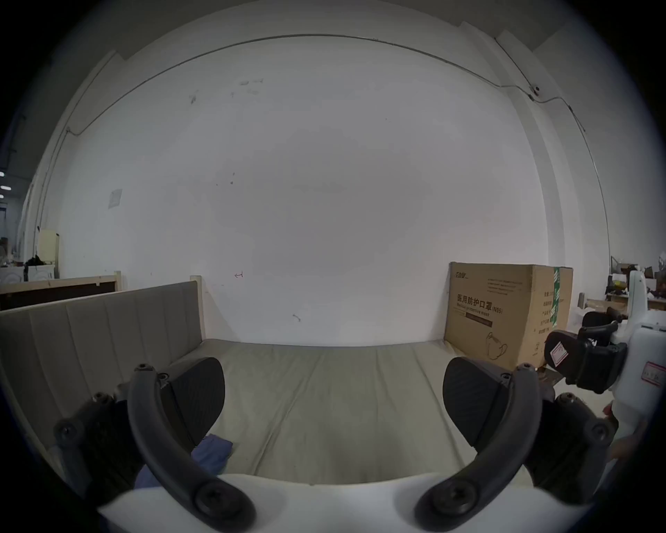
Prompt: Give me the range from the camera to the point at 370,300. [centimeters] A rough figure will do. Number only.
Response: 107

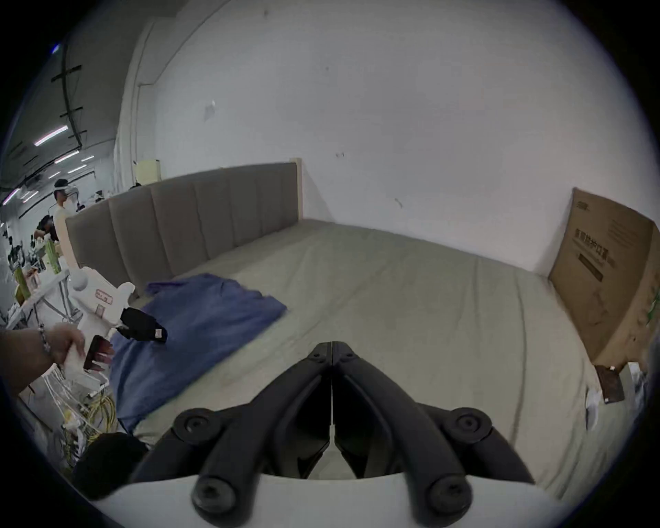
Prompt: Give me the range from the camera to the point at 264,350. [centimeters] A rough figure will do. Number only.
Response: 35

